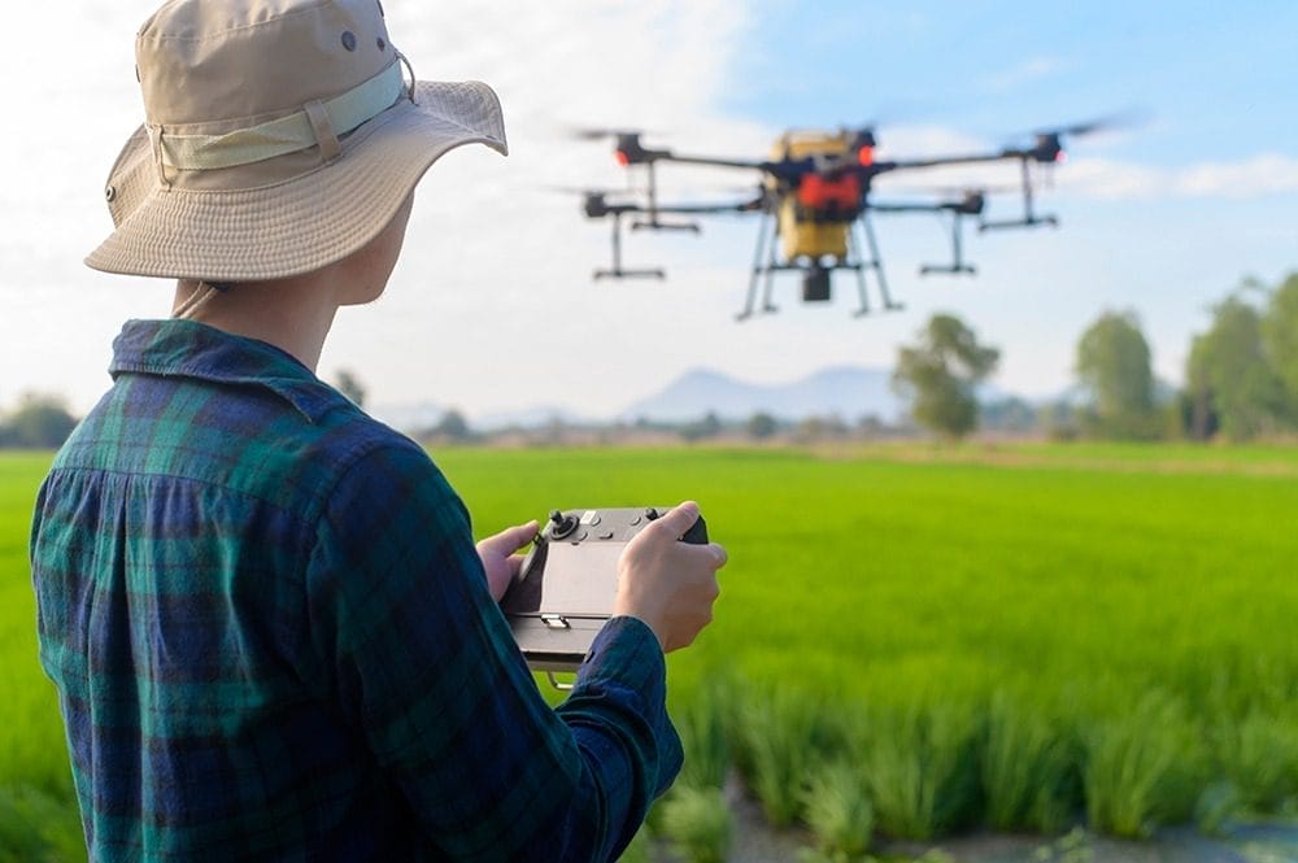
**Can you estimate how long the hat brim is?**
close to 0.34 m

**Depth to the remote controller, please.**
Close to 1.70 m.

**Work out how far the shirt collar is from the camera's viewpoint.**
It's 1.40 m away.

